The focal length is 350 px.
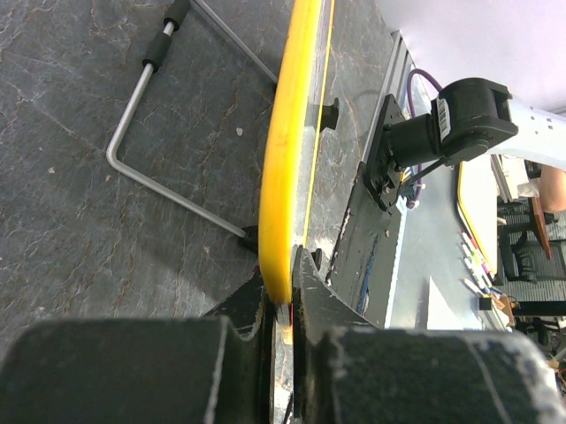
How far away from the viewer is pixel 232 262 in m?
0.24

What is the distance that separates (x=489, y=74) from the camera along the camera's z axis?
2.300ft

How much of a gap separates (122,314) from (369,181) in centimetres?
31.6

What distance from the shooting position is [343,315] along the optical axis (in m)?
0.08

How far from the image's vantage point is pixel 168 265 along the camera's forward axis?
0.666 feet

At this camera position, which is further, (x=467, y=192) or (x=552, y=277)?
(x=552, y=277)

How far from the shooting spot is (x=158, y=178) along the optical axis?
0.681 feet

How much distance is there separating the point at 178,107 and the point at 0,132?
0.327ft

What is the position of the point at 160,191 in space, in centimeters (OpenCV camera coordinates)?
(-7.6, -1.3, 20.6)

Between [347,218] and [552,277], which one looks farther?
[552,277]

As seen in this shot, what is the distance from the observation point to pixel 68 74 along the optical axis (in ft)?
0.58

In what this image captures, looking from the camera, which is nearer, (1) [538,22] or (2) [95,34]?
(2) [95,34]

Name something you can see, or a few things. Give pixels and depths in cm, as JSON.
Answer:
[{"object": "bent metal rod", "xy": [168, 190], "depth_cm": 21.1}]

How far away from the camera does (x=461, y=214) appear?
744 mm

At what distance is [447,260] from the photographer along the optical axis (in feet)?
2.06

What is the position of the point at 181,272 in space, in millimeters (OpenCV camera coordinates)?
(-64, 36, 209)

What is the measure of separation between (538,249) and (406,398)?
3.89 metres

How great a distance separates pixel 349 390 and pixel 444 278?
2.065 ft
